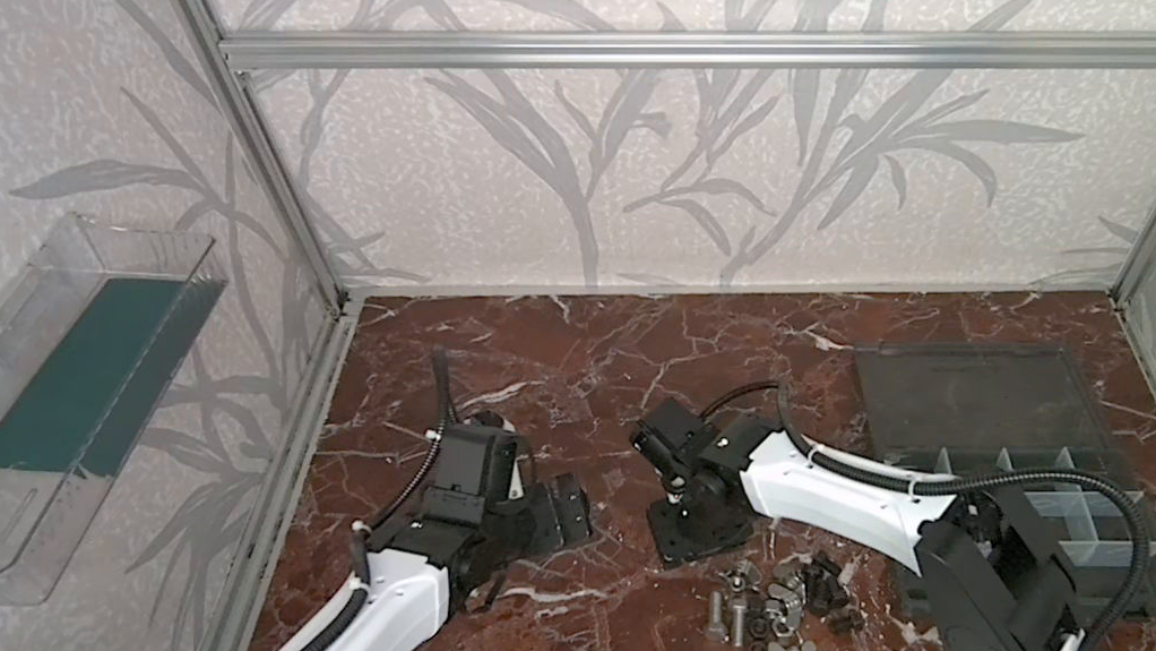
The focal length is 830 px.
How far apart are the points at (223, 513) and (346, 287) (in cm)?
39.6
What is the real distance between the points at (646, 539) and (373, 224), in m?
0.602
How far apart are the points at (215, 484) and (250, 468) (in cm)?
7.6
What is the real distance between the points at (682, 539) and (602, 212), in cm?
51.8
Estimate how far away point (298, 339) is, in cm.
119.6
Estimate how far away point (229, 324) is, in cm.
102.7
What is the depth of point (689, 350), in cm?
117.4
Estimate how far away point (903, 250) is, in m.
1.233
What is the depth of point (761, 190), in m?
1.153
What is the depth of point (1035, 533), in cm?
57.9
